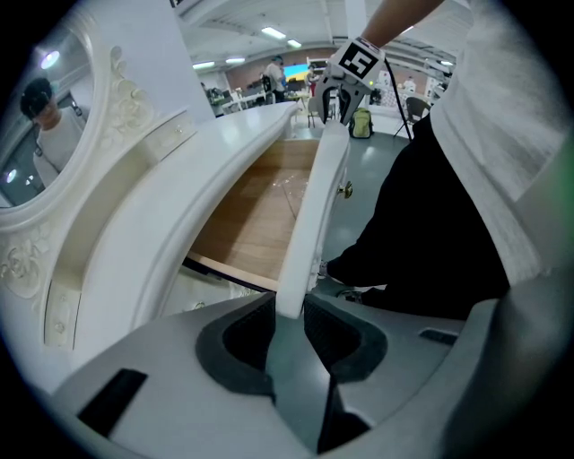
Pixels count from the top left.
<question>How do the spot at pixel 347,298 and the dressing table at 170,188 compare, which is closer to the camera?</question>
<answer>The dressing table at 170,188</answer>
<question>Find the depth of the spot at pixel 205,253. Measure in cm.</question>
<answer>About 24.1cm</answer>
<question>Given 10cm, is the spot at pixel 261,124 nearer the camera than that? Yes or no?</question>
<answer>No</answer>
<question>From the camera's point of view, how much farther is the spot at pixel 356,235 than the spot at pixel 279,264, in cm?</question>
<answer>About 70.2cm</answer>
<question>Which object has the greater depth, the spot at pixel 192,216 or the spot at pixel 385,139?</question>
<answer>The spot at pixel 385,139</answer>
